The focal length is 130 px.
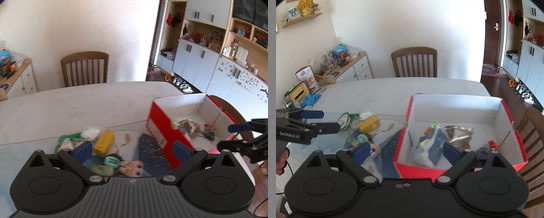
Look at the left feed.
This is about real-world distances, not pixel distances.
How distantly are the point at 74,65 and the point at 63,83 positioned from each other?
245 mm

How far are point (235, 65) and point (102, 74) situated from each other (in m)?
1.88

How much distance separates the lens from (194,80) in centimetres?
216.7

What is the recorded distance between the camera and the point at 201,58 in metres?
1.89

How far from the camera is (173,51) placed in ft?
8.48

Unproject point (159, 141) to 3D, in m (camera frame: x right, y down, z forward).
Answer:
(0.080, 0.088, 0.360)

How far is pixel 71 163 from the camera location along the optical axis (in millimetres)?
74

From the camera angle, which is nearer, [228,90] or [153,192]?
[153,192]

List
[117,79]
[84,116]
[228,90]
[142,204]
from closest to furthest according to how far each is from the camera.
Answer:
[142,204]
[84,116]
[117,79]
[228,90]

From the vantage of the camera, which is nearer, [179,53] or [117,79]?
[117,79]

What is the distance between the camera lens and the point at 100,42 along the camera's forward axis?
1.05 metres

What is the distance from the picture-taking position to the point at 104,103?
1.630 ft

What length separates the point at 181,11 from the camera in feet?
7.06

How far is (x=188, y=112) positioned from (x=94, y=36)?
104.7cm

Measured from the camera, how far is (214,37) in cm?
171.8

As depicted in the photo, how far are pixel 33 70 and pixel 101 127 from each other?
1.09m

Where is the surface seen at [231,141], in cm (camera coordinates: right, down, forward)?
(15.5, 4.8, 14.8)

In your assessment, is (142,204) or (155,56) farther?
(155,56)

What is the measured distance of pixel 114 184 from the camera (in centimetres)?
5.6

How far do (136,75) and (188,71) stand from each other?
137.5 centimetres

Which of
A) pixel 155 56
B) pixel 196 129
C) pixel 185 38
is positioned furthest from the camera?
pixel 155 56

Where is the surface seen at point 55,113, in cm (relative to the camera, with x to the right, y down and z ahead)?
(-29.3, 0.7, 41.1)

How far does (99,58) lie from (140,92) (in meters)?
0.71
